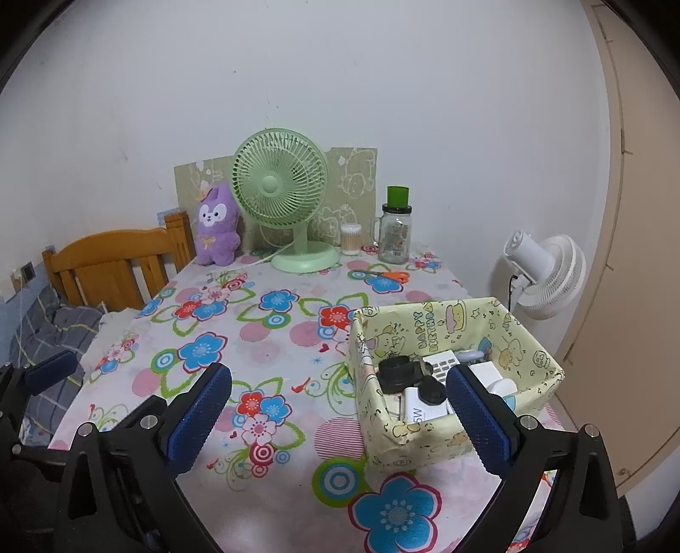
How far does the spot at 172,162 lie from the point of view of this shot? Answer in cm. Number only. 60.0
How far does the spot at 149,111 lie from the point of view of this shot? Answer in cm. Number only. 49.9
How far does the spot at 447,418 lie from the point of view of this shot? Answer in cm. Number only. 16.0
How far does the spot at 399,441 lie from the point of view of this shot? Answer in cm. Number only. 15.2
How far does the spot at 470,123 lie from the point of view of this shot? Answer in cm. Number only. 57.4
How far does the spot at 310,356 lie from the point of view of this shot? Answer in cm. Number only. 36.1
